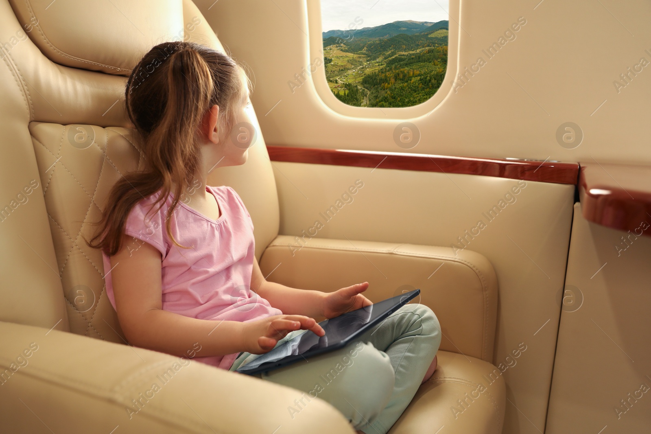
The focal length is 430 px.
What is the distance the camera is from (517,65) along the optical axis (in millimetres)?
1318

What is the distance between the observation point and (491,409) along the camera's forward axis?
85 cm

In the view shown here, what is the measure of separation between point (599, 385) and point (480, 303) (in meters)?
0.35

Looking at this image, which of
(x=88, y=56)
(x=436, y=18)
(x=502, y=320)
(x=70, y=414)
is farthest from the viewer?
(x=436, y=18)

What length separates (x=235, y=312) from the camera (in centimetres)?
86

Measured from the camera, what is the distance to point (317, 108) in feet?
5.05

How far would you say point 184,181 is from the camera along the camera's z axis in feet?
2.86

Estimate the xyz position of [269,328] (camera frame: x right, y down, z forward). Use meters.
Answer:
(-0.09, 0.17, 0.67)

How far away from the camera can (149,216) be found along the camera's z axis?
795 millimetres

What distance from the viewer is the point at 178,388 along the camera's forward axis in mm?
465

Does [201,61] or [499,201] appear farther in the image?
[499,201]

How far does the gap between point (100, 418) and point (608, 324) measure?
3.47 feet

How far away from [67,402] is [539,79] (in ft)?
4.56

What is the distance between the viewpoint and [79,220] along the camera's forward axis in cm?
79

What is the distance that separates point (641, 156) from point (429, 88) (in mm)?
668

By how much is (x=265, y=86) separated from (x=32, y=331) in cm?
120

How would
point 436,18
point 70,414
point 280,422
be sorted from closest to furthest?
point 280,422, point 70,414, point 436,18

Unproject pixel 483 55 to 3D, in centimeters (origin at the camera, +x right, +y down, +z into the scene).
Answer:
(49, -50, 134)

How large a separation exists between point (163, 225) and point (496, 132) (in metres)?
1.04

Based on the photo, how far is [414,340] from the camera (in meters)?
0.85

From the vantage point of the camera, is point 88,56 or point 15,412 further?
point 88,56

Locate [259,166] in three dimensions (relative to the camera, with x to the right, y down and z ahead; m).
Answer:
(-0.19, -0.14, 1.23)
